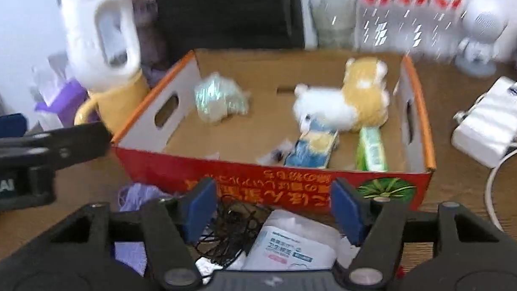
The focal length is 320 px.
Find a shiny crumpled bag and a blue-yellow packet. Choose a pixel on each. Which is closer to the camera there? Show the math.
Shiny crumpled bag: at (219, 101), depth ≈ 41.7 cm
Blue-yellow packet: at (312, 147), depth ≈ 33.7 cm
Compare the depths: 33.7 < 41.7
Closer: blue-yellow packet
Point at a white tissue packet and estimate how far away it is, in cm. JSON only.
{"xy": [296, 245], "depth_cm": 22.7}
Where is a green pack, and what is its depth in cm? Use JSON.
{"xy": [372, 147], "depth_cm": 29.5}
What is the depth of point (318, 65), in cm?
45.4
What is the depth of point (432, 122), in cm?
39.4
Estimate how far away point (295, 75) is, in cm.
47.2
